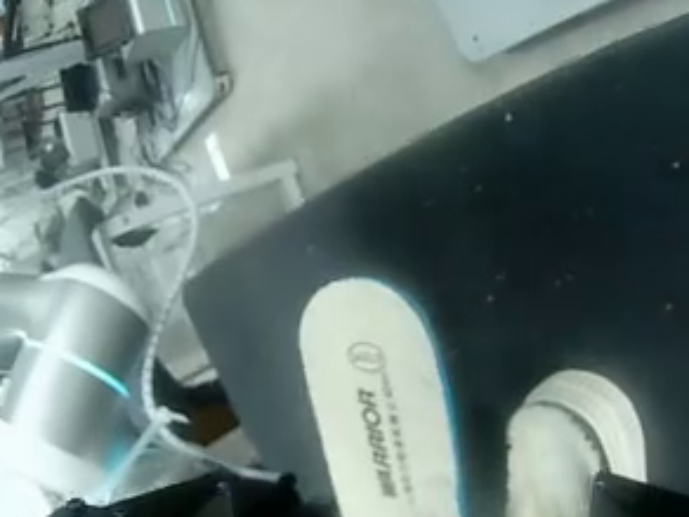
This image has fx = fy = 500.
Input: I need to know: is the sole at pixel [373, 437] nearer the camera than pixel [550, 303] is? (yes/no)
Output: Yes
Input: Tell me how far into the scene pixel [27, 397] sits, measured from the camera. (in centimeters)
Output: Roughly 29.8 cm
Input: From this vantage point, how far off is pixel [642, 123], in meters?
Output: Roughly 0.209 m
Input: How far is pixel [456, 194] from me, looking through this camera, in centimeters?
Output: Roughly 31.2 cm
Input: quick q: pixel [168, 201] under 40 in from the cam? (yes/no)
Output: No
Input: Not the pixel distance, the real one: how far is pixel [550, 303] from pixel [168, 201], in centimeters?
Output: Roughly 126.4 cm
